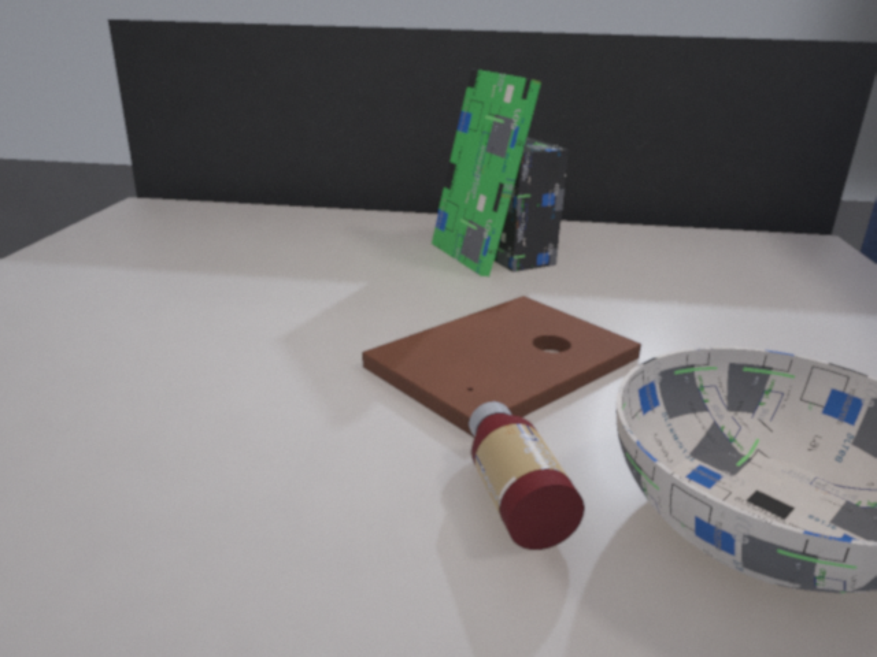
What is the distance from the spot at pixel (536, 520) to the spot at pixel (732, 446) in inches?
7.0 inches
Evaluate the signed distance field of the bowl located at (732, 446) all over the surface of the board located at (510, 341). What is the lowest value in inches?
3.5 inches
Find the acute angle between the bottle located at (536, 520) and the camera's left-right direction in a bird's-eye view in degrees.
76°
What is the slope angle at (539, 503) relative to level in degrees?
90°
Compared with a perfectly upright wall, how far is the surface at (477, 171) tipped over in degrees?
13°
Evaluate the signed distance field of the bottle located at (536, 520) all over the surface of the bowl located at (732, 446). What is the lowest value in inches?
1.3 inches
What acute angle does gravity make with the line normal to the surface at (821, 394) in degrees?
71°
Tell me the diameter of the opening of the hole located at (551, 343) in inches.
1.4 inches
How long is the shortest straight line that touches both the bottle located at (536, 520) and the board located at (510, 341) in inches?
0.4 inches
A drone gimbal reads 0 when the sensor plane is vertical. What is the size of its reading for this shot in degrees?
25°
